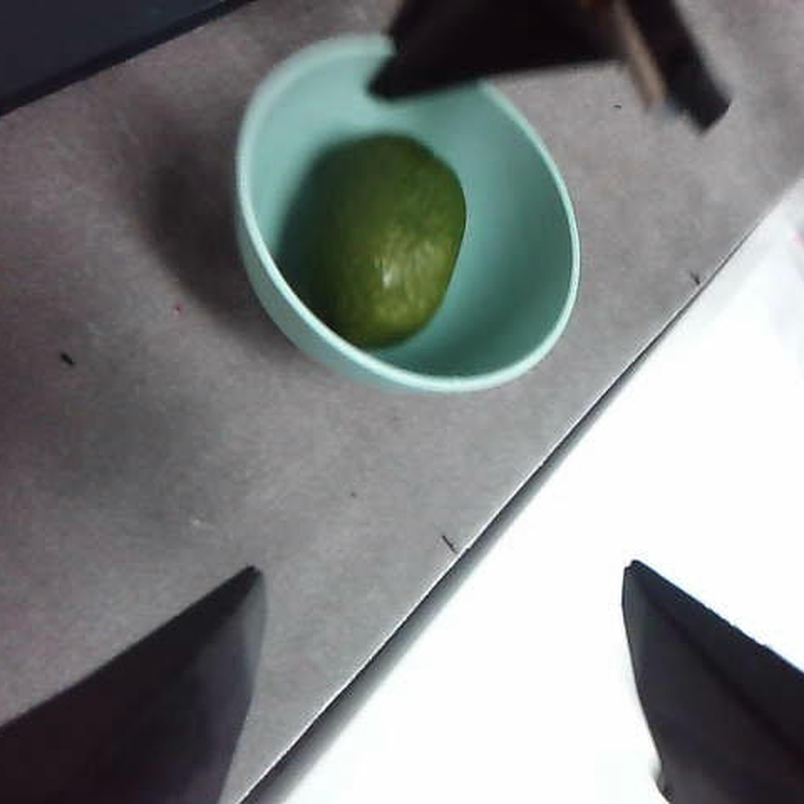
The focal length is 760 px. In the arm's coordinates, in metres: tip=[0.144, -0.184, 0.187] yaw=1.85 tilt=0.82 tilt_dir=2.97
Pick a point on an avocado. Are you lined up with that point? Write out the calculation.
Avocado: pixel (382, 240)
Where the gripper would land if lowered vertically: (248, 645)
Gap right in the image ≈ 0.022 m
Gap up in the image ≈ 0.131 m
Image right, in the arm's axes = (cos(yaw), sin(yaw)) = (cos(1.85), sin(1.85)) = (-0.276, 0.961)
Image up, in the arm's axes = (-sin(yaw), cos(yaw)) = (-0.961, -0.276)
Move = gap right * image right + gap up * image up = 0.022 * (-0.276, 0.961) + 0.131 * (-0.961, -0.276) = (-0.132, -0.015) m
Target = tip + move = (0.144, -0.184) + (-0.132, -0.015) = (0.012, -0.199) m
Distance to move = sqrt((-0.132)^2 + (-0.015)^2) = 0.133 m
Lined up (within 0.02 m)? 0.133 >= 0.02, so no
